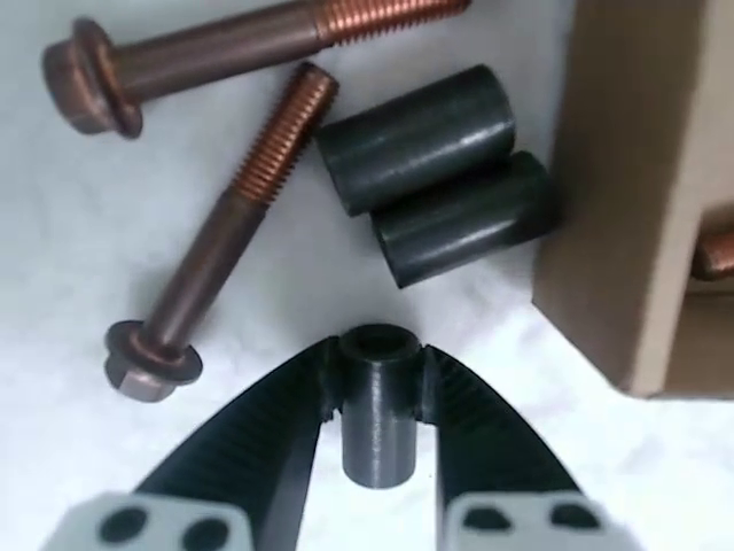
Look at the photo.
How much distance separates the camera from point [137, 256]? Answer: 4.3 inches
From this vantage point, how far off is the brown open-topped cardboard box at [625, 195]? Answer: 3.6 inches
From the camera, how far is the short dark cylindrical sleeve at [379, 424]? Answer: 4.6 inches
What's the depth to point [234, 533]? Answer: 2.8 inches
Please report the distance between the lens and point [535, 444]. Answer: 3.6 inches
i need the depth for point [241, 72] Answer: 3.8 inches
